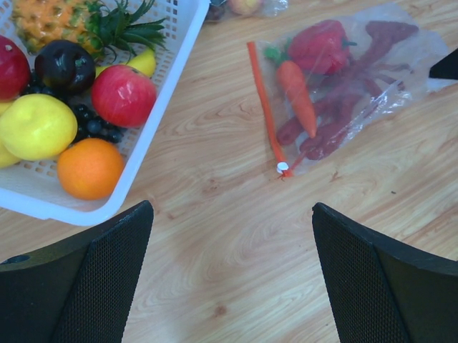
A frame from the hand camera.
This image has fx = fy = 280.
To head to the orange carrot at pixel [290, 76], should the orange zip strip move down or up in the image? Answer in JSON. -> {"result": "up"}
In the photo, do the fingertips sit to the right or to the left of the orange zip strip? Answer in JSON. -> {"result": "left"}
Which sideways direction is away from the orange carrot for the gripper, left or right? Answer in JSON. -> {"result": "left"}
